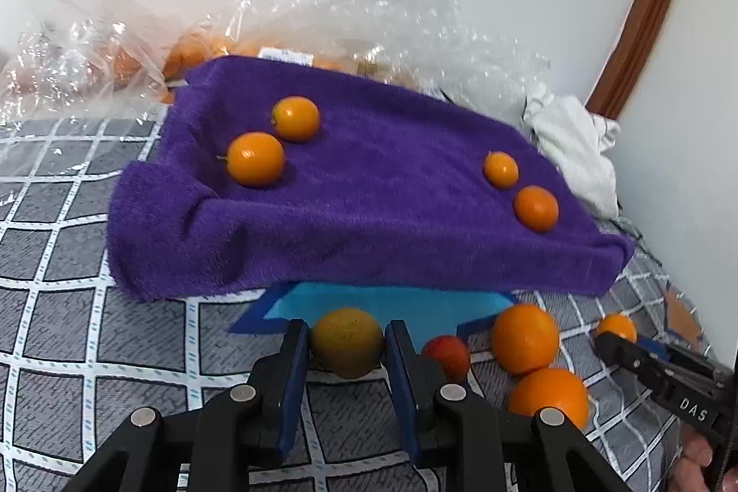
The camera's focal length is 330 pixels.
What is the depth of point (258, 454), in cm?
6.3
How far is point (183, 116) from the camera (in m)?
0.156
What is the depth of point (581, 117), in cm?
34.7
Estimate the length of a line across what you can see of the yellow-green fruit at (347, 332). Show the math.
Actual size ≈ 2.7 cm
Endpoints: (347, 307), (347, 378)
Size in pixels = 378 - 307 = 71 px
